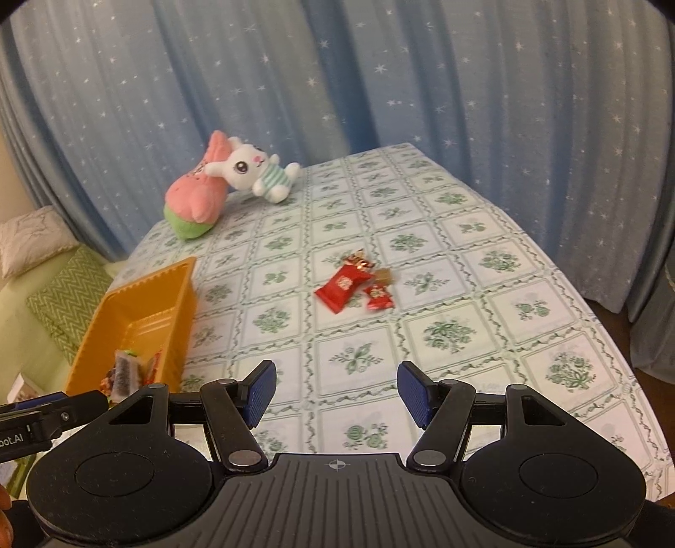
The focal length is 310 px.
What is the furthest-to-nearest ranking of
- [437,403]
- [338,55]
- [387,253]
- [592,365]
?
[338,55]
[387,253]
[592,365]
[437,403]

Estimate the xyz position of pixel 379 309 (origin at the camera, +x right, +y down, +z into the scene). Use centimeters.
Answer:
(5.1, 2.1, 36.5)

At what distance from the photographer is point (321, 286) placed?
0.423 meters

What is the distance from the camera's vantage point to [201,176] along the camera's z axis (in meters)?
0.611

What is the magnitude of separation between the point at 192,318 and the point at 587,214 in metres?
1.245

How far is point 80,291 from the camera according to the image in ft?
3.352

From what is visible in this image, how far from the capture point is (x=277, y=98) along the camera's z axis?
77.9cm

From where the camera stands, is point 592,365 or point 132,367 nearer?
point 592,365

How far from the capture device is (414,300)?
36.1 cm

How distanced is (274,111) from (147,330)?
69.8 cm

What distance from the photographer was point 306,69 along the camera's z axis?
633 mm

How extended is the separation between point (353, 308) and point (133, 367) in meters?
0.311

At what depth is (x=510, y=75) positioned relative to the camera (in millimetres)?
586

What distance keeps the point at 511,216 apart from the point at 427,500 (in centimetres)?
103.9

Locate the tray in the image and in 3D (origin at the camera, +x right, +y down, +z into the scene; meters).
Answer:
[139, 304], at (-0.341, 0.021, 0.471)

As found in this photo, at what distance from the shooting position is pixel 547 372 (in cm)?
24.2

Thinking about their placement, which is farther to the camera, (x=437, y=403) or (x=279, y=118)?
(x=279, y=118)

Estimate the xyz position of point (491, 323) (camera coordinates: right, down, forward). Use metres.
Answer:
(0.164, 0.033, 0.304)
